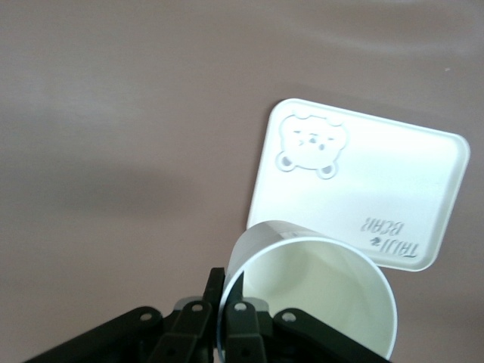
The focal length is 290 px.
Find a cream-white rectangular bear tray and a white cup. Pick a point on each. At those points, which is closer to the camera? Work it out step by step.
Cream-white rectangular bear tray: at (372, 181), depth ≈ 44.4 cm
White cup: at (293, 266), depth ≈ 20.8 cm
Compare the depths: 20.8 < 44.4
Answer: white cup
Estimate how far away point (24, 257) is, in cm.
43.0
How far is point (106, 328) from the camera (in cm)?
10.5
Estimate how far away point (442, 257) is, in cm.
47.6
